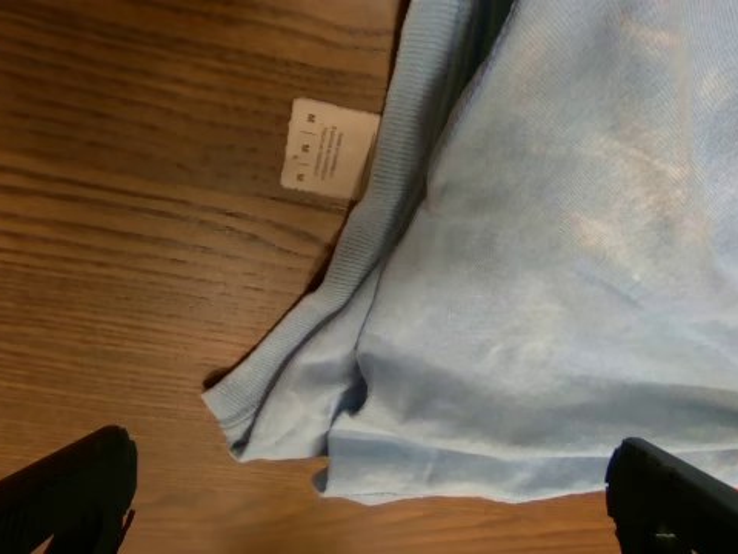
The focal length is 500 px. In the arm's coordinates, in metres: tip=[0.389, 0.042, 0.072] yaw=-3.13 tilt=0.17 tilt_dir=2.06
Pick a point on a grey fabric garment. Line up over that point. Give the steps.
Grey fabric garment: pixel (614, 297)
Going straight down, the gripper lands at: (354, 241)
Offset right in the picture ≈ 0.096 m
Offset up in the picture ≈ -0.027 m
Picture right, in the arm's axes = (cos(yaw), sin(yaw)) = (cos(-3.13), sin(-3.13)) = (-1.000, -0.012)
Picture up, in the arm's axes = (-sin(yaw), cos(yaw)) = (0.012, -1.000)
Move = offset right · picture right + offset up · picture up = 0.096 · (-1.000, -0.012) + (-0.027) · (0.012, -1.000) = (-0.096, 0.026) m
Goal = tip + move = (0.389, 0.042) + (-0.096, 0.026) = (0.293, 0.068) m
Distance to move = √((-0.096)² + 0.026²) = 0.099 m
Already lined up (within 0.02 m)? 0.099 ≥ 0.02, so no
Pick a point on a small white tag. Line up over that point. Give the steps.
Small white tag: pixel (331, 130)
Going straight down, the gripper lands at: (354, 241)
Offset right in the picture ≈ -0.006 m
Offset up in the picture ≈ 0.037 m
Picture right, in the arm's axes = (cos(yaw), sin(yaw)) = (cos(-3.13), sin(-3.13)) = (-1.000, -0.012)
Picture up, in the arm's axes = (-sin(yaw), cos(yaw)) = (0.012, -1.000)
Move = offset right · picture right + offset up · picture up = -0.006 · (-1.000, -0.012) + 0.037 · (0.012, -1.000) = (0.006, -0.037) m
Goal = tip + move = (0.389, 0.042) + (0.006, -0.037) = (0.395, 0.005) m
Distance to move = √(0.006² + (-0.037)²) = 0.037 m
Already lined up (within 0.02 m)? 0.037 ≥ 0.02, so no
